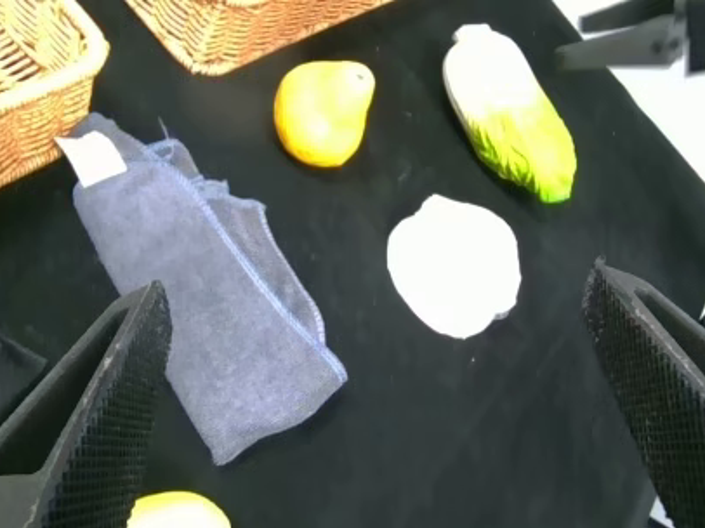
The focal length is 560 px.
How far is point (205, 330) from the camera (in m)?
0.31
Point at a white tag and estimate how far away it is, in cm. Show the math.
Location: (92, 155)
Opposite edges: (72, 166), (111, 143)
Apparent span = sqrt((111 - 72)^2 + (166 - 143)^2) = 45 px
Physical span: about 2.5 cm
Depth = focal length * physical span / apparent span = 560 * 2.5 / 45 = 31.1 cm
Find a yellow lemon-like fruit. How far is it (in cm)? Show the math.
Location: (325, 94)
Opposite edges: (324, 61), (324, 165)
Apparent span = 165 - 61 = 104 px
Physical span: about 7.1 cm
Depth = focal length * physical span / apparent span = 560 * 7.1 / 104 = 38.2 cm
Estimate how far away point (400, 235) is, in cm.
42.5
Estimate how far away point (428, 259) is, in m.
0.42
